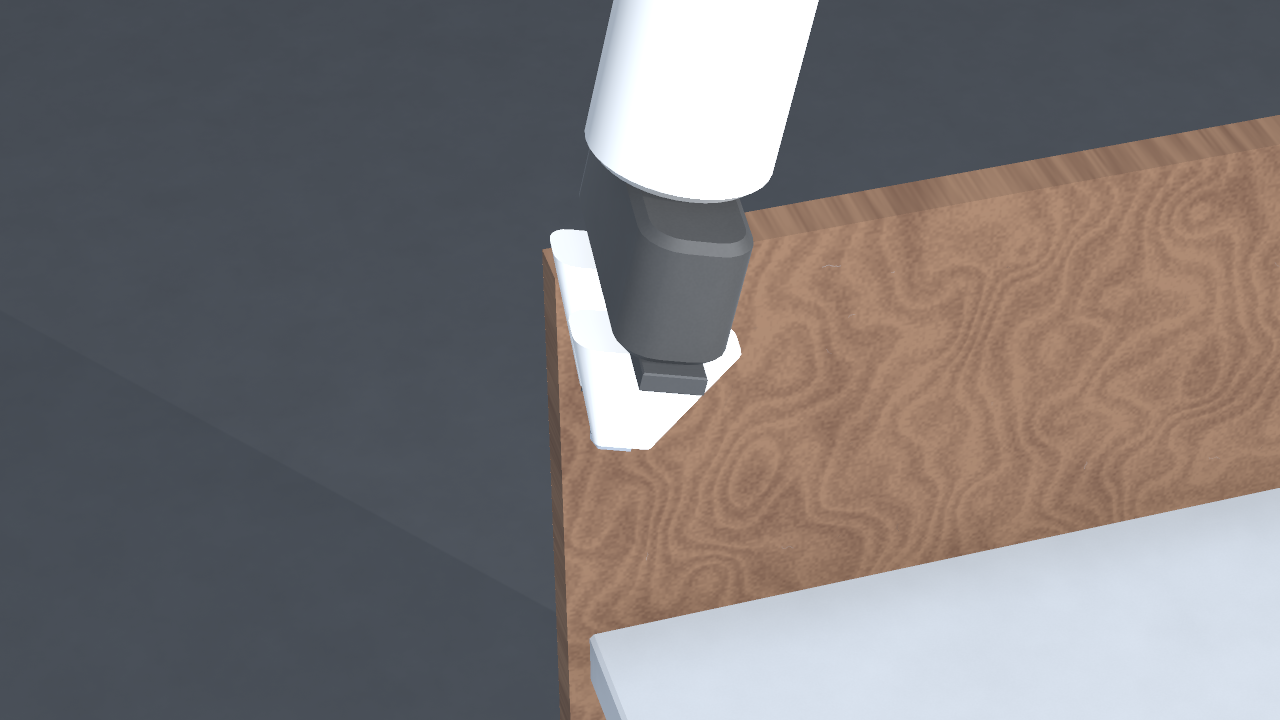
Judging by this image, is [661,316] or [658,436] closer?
[661,316]

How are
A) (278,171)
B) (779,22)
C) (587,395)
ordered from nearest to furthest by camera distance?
(779,22), (587,395), (278,171)

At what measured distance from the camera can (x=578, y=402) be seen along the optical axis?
1144 millimetres

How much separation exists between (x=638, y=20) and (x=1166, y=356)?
55.2 cm

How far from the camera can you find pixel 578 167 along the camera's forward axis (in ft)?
9.305

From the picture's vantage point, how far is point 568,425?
3.775ft

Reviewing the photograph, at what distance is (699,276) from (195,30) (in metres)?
2.376

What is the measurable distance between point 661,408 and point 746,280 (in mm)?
340

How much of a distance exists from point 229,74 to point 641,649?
185.5 cm

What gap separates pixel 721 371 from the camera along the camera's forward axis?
30.87 inches

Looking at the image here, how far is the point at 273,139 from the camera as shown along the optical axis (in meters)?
2.879

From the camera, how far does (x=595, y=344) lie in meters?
0.774

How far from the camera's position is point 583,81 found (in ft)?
9.703

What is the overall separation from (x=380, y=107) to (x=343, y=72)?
0.263 ft

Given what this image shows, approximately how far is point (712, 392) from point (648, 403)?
1.216 feet

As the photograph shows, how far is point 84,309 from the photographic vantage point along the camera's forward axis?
2.662 m

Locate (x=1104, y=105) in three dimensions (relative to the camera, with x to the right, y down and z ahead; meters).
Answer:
(0.487, -0.267, 2.915)

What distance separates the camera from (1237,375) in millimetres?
1247

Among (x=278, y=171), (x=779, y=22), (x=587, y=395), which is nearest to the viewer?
(x=779, y=22)

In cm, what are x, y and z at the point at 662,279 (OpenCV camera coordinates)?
(0.6, -2.2, 74.4)

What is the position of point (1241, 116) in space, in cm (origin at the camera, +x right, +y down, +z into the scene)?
(62.7, -25.4, 289.7)

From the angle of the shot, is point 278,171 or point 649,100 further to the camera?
point 278,171
